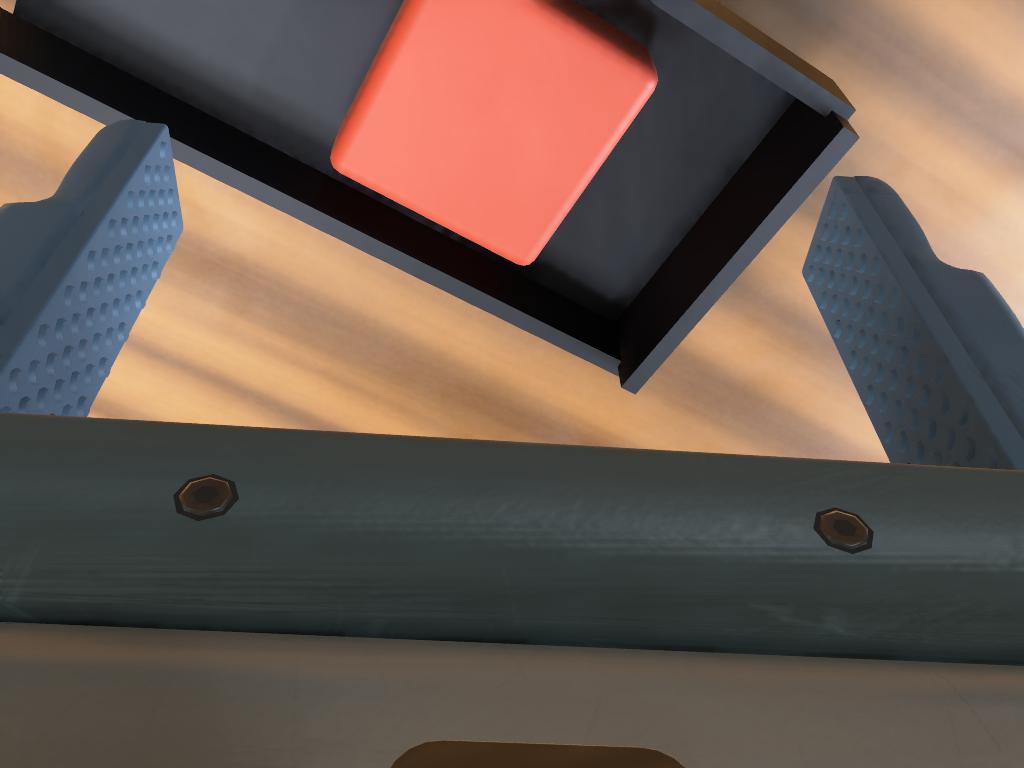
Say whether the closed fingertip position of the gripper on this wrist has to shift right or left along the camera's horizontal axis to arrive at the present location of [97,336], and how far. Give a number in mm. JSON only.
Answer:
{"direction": "left", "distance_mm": 55}

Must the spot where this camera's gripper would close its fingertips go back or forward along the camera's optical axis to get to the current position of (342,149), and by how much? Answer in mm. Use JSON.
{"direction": "forward", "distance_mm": 67}

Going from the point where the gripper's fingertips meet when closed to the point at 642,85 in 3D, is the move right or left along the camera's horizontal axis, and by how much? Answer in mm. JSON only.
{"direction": "right", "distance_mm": 32}

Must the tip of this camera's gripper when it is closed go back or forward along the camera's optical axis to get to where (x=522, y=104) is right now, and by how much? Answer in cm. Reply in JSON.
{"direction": "forward", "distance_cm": 5.9}

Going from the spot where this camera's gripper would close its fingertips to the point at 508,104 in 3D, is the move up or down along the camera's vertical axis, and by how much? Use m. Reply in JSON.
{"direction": "up", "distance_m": 0.035}

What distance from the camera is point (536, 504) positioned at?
2.91 inches

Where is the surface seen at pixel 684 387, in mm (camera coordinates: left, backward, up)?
(-60, -321, -1)

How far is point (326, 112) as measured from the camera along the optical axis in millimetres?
244

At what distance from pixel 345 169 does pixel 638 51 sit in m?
0.08

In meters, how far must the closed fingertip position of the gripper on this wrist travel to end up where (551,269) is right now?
0.11

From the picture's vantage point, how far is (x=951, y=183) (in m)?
0.27

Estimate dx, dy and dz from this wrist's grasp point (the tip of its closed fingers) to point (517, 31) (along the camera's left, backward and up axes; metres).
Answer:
(-0.003, -0.049, 0.048)

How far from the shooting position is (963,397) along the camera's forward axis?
0.11 metres

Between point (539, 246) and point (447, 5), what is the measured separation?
6.5 centimetres

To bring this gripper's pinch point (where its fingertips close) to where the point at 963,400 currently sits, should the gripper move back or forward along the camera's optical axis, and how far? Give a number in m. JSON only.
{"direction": "back", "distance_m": 0.047}

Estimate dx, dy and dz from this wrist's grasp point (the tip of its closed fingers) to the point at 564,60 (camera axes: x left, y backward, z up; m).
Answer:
(-0.014, -0.053, 0.043)

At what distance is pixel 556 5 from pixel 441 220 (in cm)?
6.0

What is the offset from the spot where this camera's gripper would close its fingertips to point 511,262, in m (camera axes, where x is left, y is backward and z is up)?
(-0.001, -0.112, 0.004)

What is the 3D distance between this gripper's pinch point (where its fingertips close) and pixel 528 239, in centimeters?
8.2

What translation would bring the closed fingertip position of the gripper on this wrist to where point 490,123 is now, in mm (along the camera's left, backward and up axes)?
(4, -62, 31)
